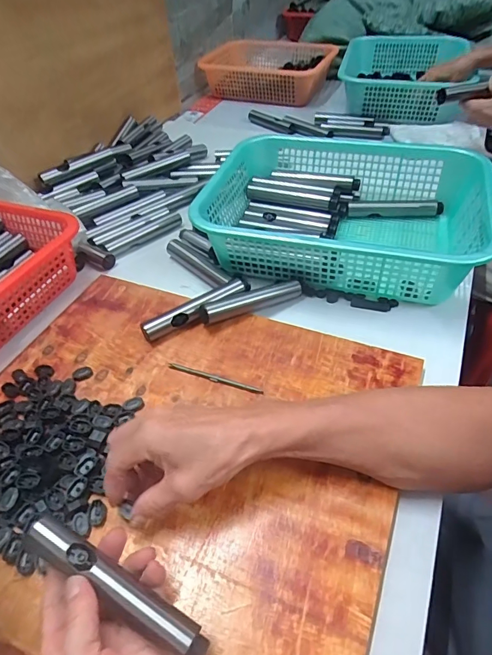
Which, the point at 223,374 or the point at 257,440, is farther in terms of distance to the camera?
the point at 223,374

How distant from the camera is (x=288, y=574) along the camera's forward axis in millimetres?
336

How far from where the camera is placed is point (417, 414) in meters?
0.352

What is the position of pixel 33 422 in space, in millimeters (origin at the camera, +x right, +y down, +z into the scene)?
(-224, 99, 439)

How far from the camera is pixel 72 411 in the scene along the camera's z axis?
1.474 feet

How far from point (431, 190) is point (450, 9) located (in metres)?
0.900

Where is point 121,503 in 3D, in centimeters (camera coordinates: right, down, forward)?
(-10.8, 15.4, 36.4)

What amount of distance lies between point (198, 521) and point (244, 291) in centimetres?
28.1

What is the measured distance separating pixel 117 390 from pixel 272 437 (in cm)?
21.1

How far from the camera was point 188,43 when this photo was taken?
1044 mm

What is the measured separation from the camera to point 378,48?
1.160 metres

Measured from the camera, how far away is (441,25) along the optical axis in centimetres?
120.1

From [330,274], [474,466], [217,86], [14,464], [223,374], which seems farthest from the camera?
[217,86]

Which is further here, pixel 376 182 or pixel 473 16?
pixel 473 16

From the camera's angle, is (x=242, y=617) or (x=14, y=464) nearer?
(x=242, y=617)

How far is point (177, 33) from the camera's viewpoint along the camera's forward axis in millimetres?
1009

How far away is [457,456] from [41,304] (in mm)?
525

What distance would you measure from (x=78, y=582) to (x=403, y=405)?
283 millimetres

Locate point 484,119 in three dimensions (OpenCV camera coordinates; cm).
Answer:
(44.7, -39.0, 78.3)

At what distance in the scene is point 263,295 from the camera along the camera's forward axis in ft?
1.790

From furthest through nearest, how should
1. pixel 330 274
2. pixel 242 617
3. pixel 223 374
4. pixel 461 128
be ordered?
pixel 461 128 > pixel 330 274 > pixel 223 374 > pixel 242 617

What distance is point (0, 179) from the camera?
2.065 feet

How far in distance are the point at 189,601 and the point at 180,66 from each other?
1165mm
